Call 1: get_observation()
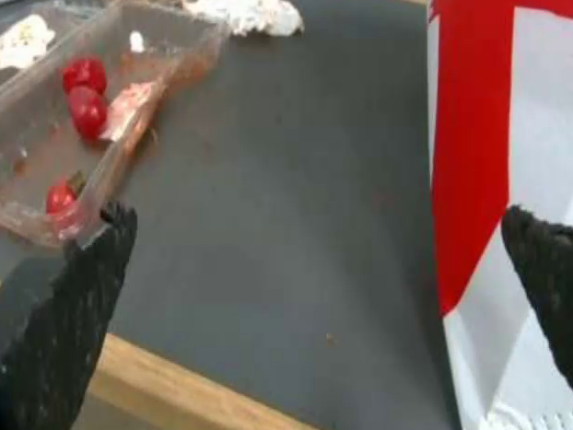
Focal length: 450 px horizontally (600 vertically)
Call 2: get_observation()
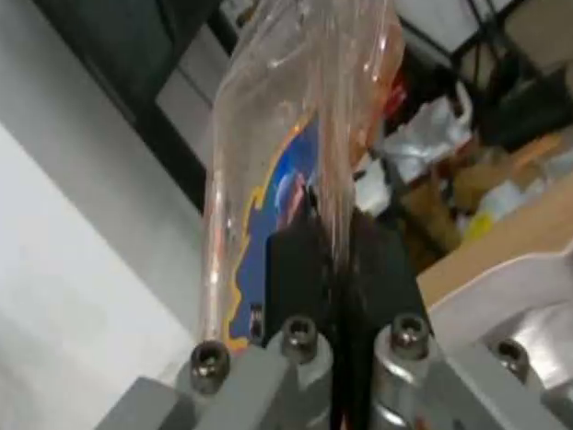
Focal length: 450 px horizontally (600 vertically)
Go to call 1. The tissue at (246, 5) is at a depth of 39.1cm.
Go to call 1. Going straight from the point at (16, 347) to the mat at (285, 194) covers 21.1cm.
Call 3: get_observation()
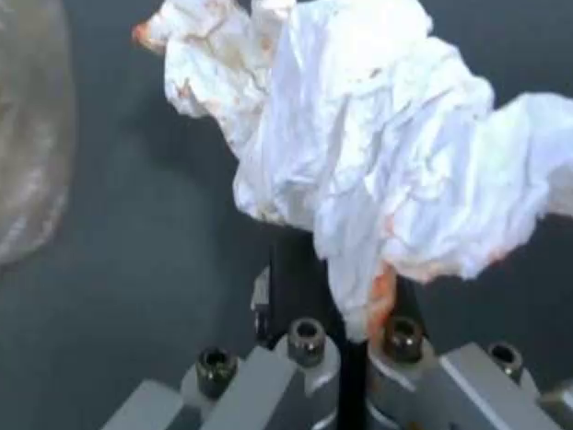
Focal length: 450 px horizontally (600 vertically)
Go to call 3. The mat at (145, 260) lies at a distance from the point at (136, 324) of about 1.4cm.
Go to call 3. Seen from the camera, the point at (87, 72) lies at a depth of 14.5cm.
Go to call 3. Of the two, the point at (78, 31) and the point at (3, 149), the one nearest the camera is the point at (3, 149).
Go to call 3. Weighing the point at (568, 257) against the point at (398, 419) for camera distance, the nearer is the point at (398, 419).
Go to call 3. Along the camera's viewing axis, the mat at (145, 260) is 11.5cm out.
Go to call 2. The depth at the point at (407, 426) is 9.0cm.
